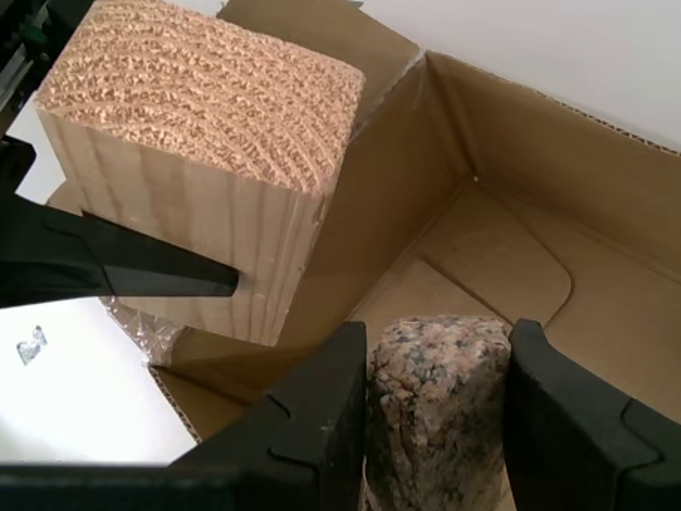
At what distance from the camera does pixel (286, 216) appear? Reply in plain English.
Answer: 5.8 inches or so.
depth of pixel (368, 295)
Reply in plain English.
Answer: The camera is 14.0 inches from pixel (368, 295).
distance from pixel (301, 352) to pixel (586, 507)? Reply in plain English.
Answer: Estimated: 11.4 inches.
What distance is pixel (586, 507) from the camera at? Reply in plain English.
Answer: I'd estimate 2.5 inches.
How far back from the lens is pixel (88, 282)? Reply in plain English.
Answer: About 6.5 inches.
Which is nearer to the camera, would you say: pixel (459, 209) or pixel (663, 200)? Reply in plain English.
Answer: It's pixel (663, 200).
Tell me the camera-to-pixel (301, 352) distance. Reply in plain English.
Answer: Depth: 13.7 inches.
